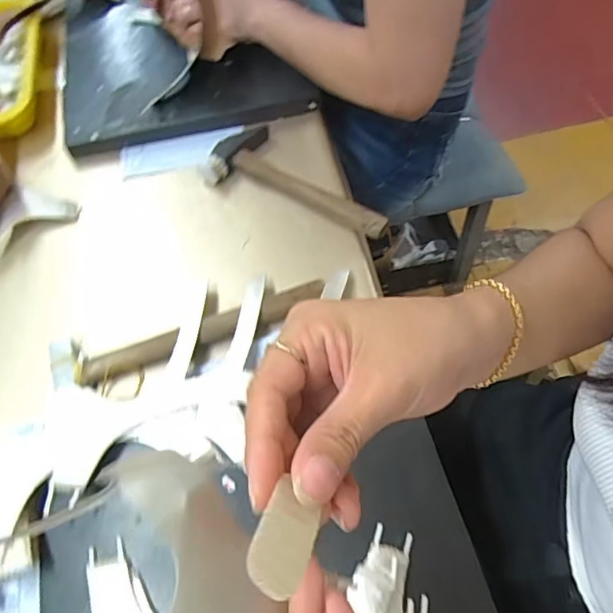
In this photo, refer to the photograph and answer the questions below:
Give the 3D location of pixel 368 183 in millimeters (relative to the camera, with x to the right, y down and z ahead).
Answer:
(88, -174, 738)

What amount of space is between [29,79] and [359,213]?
0.447 metres

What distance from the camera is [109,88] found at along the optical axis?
63.9 cm

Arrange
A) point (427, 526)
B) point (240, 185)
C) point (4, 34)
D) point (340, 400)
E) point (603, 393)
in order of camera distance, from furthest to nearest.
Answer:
1. point (4, 34)
2. point (240, 185)
3. point (427, 526)
4. point (603, 393)
5. point (340, 400)

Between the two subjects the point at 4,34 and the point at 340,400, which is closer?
the point at 340,400

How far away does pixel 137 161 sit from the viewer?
24.22 inches

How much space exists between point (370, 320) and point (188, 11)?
565 millimetres

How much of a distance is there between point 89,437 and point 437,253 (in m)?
0.857

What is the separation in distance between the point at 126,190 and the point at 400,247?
0.675m

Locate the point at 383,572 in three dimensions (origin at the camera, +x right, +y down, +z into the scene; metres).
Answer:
(0.054, 0.183, 0.365)

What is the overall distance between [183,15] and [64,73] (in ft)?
0.554

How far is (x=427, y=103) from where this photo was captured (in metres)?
0.518

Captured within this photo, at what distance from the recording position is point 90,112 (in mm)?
629

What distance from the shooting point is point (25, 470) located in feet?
1.328

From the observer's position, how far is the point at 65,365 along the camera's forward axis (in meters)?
0.474

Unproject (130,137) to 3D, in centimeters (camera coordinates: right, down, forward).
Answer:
(-19.8, -19.3, 60.8)

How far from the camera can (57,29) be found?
735mm

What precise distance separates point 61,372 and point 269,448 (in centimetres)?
34.0

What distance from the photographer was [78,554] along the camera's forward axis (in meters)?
0.397

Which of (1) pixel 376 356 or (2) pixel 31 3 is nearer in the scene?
(1) pixel 376 356

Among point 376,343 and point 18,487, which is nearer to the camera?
point 376,343

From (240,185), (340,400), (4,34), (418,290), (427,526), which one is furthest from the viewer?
(418,290)

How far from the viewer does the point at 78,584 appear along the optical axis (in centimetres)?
38.9
